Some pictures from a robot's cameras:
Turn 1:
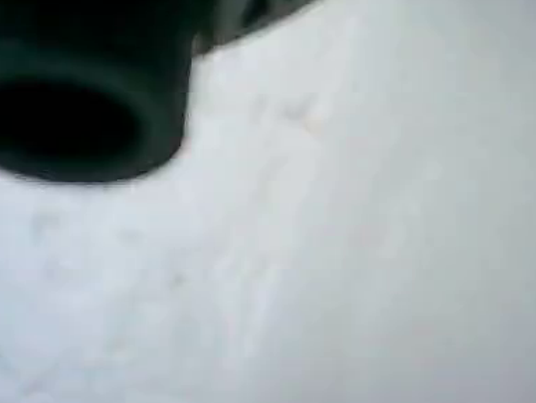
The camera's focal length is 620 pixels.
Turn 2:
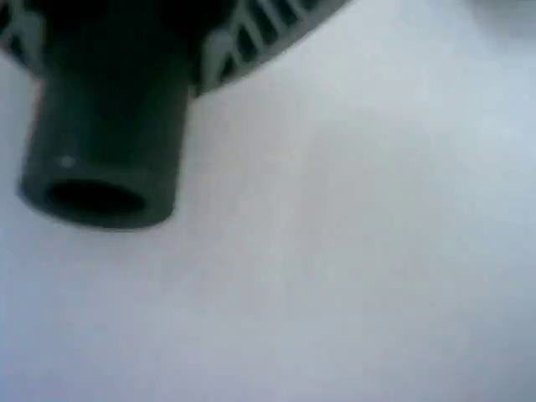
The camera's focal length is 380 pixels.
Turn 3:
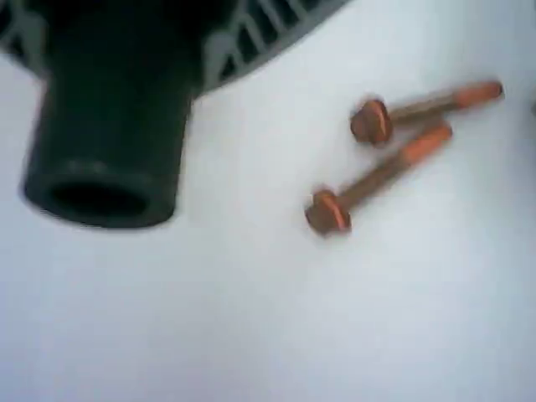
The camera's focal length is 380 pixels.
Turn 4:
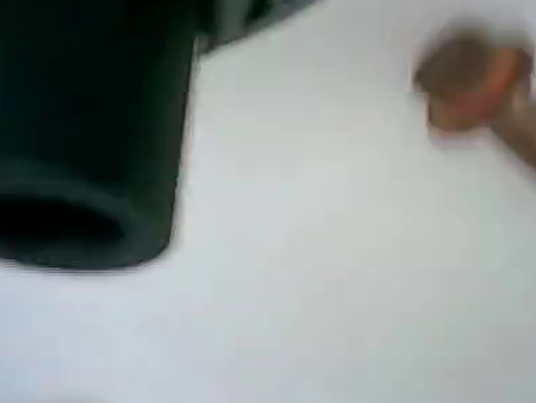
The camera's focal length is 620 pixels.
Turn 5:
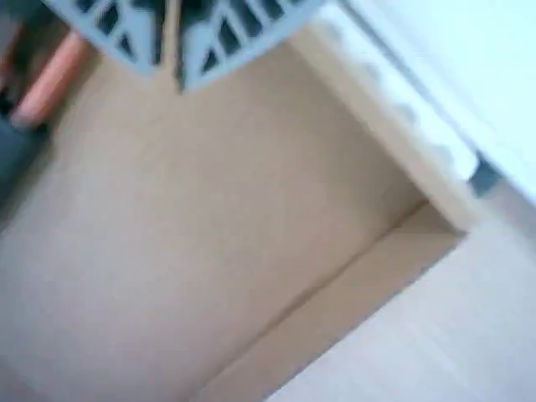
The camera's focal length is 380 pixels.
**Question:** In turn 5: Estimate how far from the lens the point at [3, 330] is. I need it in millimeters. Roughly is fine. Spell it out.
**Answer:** one hundred eighty-nine millimetres

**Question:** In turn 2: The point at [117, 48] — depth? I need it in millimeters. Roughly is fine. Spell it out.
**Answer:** sixty-three millimetres

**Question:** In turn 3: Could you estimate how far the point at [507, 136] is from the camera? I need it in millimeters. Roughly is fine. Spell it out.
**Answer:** two hundred fifty-nine millimetres

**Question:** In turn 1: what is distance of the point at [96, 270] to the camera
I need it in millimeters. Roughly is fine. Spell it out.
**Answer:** two hundred thirty-one millimetres

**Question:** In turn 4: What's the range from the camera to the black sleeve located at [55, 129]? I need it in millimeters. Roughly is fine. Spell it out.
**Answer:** fifty-nine millimetres

